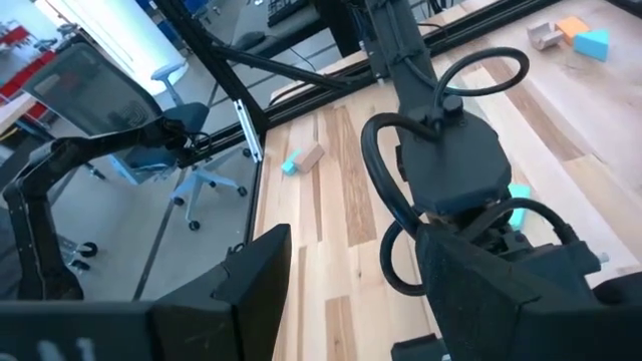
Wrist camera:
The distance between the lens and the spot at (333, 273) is 0.48 meters.
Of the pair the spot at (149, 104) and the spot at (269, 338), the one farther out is the spot at (149, 104).
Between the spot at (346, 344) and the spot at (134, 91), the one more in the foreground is the spot at (346, 344).
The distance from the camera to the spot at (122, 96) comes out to 2.06 meters.
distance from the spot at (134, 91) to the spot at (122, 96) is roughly 0.10 meters
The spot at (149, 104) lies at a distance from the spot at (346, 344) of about 2.30 meters.
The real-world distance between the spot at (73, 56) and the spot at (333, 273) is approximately 2.20 meters.
